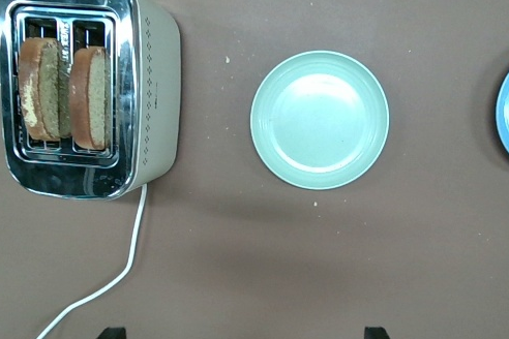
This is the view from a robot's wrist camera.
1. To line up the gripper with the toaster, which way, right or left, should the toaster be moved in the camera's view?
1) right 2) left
1
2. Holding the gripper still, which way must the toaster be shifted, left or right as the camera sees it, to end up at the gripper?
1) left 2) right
2
